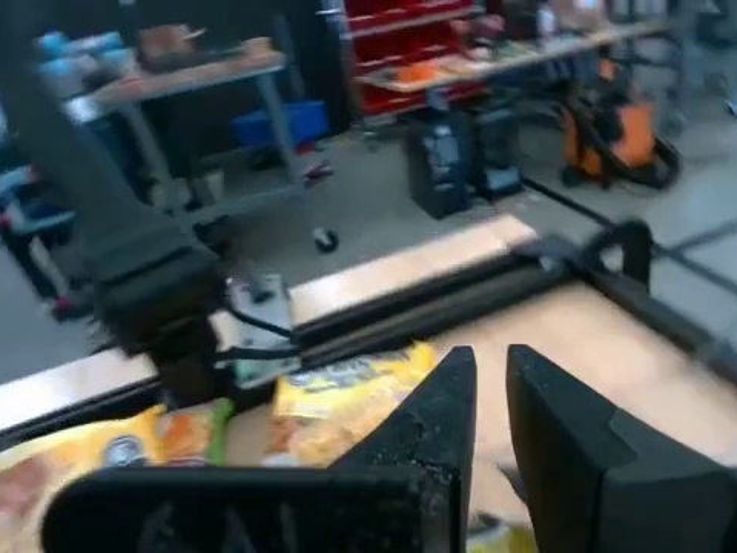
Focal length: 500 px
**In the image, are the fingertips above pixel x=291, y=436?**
yes

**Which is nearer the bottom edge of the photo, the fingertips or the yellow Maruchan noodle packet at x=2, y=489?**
the yellow Maruchan noodle packet at x=2, y=489

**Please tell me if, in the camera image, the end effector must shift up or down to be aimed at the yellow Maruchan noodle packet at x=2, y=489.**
down

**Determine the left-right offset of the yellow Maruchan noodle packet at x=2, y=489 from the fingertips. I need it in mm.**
left by 259 mm

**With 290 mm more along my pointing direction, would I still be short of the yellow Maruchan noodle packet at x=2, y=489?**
no

